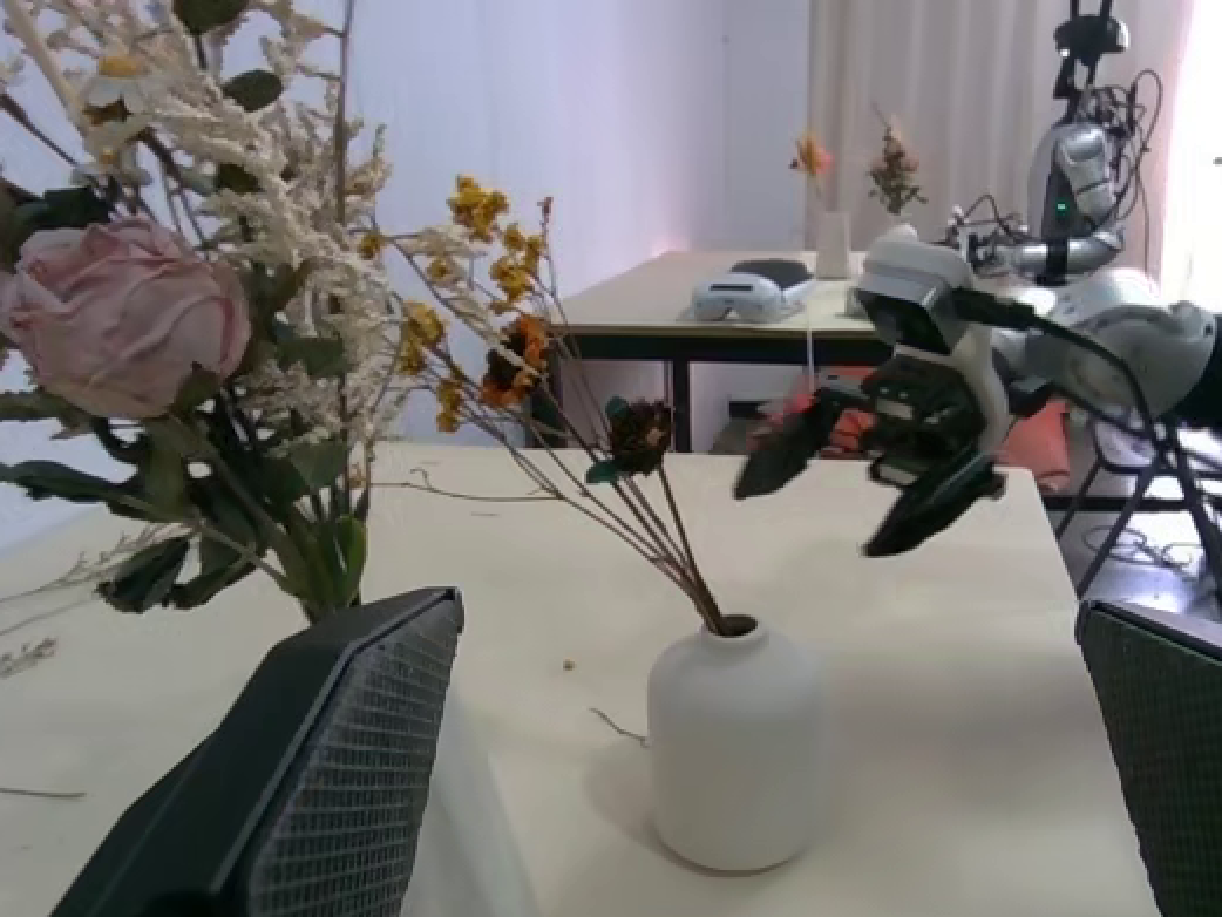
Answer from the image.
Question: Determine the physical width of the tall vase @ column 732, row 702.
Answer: I'd say 7.0 centimetres.

